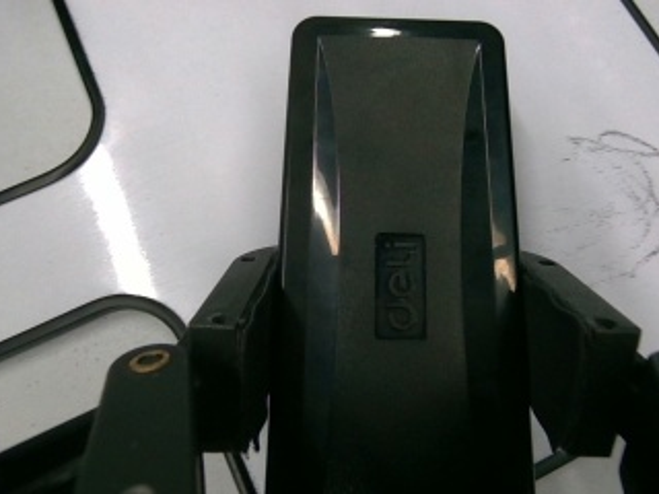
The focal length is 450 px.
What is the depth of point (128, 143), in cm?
12.6
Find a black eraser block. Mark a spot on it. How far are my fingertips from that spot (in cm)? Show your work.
Where the fingertips would meet: at (380, 272), depth ≈ 11.2 cm
Black eraser block: at (394, 237), depth ≈ 7.9 cm
Forward = object depth - fingertip depth = 7.9 - 11.2 = -3.3 cm
Right of the fingertips ≈ 0.0 cm
Down from the fingertips ≈ -0.8 cm
Straight-line distance = √(forward² + right² + down²) = √((-3.3)² + 0.0² + (-0.8)²) = 3.4 cm
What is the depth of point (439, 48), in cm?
8.8
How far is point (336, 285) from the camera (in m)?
0.08
